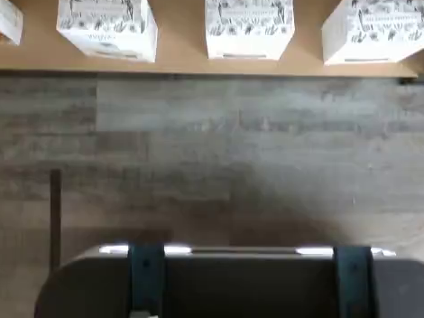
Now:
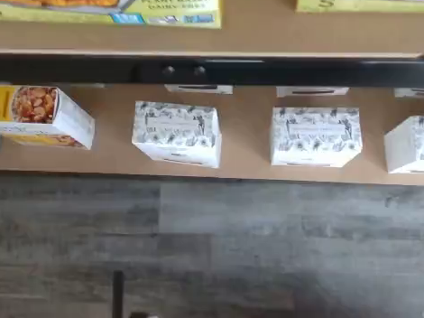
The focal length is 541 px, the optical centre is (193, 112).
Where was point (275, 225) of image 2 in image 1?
[213, 121]
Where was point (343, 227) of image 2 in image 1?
[280, 120]
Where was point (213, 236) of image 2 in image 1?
[151, 133]
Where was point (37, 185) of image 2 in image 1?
out of view
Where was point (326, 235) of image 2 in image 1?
[263, 129]
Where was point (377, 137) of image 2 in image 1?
[314, 27]
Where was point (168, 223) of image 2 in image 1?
[105, 122]
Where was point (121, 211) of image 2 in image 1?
[56, 111]
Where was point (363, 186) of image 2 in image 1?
[300, 80]
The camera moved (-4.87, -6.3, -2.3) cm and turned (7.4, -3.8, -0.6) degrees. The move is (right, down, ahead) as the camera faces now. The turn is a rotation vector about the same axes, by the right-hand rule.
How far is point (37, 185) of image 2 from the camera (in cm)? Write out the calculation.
In image 1: out of view, so can't triangulate
Depth ≈ 107.6 cm
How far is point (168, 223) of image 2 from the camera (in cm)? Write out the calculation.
In image 1: (105, 122)
Lens distortion: small
With the camera's turn undone = (105, 122) rotated by (-7.4, 3.8, 0.6) degrees = (140, 191)
Disparity in y = 191 - 223 = -32 px
Pixels from centre = 191 - 112 = 79 px
Depth = (focal length * move down - pixels from centre * move ahead) / disparity = (541 * (-6.3) - 79 * (-2.3)) / (-32) = (-3408.3 - (-181.7)) / (-32) = -3226.6 / (-32) = 100.8 cm
